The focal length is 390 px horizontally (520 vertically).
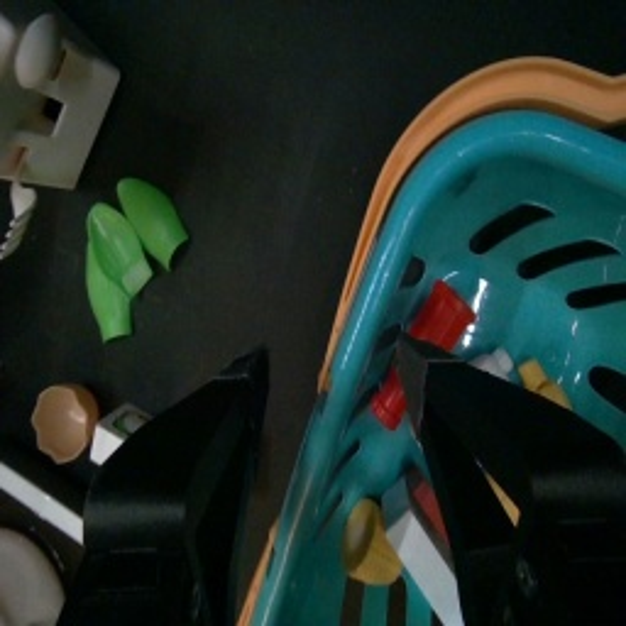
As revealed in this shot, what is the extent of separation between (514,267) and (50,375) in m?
0.347

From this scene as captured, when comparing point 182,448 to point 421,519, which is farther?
point 421,519

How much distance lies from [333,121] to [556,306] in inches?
6.31

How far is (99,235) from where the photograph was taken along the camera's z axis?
10.75 inches

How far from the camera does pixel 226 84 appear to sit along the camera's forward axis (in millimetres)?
255

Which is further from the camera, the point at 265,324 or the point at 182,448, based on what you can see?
the point at 265,324

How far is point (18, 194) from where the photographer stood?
0.692ft

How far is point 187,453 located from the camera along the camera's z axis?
0.080 m

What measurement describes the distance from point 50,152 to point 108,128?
1.82 inches

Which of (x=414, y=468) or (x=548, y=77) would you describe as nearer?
(x=548, y=77)

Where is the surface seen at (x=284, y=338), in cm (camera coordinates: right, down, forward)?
(-1.9, 1.2, 26.5)

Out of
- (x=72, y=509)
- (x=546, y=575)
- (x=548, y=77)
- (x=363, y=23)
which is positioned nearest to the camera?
(x=546, y=575)

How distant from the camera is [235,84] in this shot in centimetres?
25.4

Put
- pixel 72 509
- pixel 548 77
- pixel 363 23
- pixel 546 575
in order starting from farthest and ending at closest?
pixel 72 509 > pixel 363 23 > pixel 548 77 > pixel 546 575

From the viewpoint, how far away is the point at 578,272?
205mm

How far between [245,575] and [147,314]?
0.165 metres

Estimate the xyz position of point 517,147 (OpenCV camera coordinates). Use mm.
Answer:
(65, -40, 121)

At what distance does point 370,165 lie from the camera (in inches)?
9.50

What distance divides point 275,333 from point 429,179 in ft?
0.527

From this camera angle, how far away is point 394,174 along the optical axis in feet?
0.436

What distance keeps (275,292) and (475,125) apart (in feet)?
0.539

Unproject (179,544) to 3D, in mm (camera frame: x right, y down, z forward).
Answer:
(-25, 32, 71)

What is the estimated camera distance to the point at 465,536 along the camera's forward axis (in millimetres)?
102
